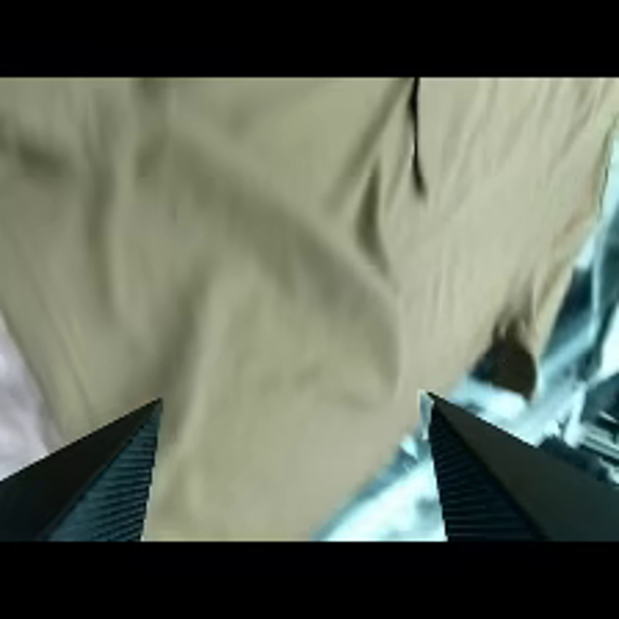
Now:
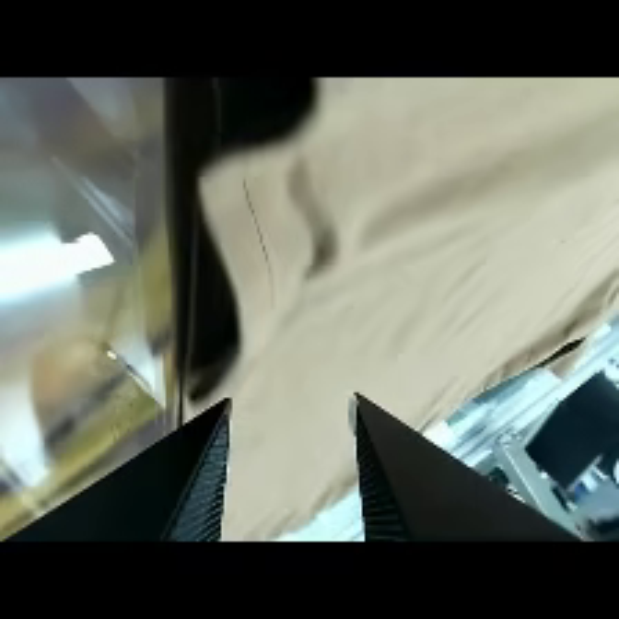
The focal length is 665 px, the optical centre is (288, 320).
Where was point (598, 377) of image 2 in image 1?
[548, 441]
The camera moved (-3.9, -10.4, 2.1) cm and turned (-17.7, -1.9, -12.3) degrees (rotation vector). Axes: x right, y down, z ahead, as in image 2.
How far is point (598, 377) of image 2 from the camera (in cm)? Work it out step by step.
In image 1: (548, 441)
Lens distortion: small
Corrected for the turn = (548, 441) rotated by (17.7, 1.9, 12.3) degrees = (558, 290)
Shift in y = 290 - 377 = -87 px
Pixels from centre = 290 - 320 = -30 px
Depth = (focal length · move down - pixels from centre · move ahead) / shift = (665 · (-10.4) - (-30) · 2.1) / (-87) = (-6916 - (-63)) / (-87) = -6853 / (-87) = 78.8 cm
